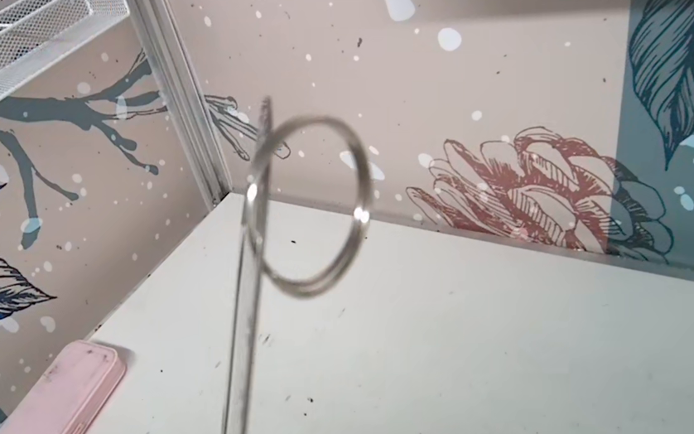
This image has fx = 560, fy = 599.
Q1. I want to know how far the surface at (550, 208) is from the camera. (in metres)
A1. Roughly 0.671 m

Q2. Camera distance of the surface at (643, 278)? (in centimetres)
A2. Roughly 60.4 cm

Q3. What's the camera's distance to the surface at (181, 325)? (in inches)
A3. Roughly 26.1 in

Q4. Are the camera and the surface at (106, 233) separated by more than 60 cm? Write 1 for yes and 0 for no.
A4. 1

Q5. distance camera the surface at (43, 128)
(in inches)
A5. Roughly 26.0 in

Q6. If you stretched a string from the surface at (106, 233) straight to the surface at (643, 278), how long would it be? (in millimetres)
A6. Roughly 643 mm

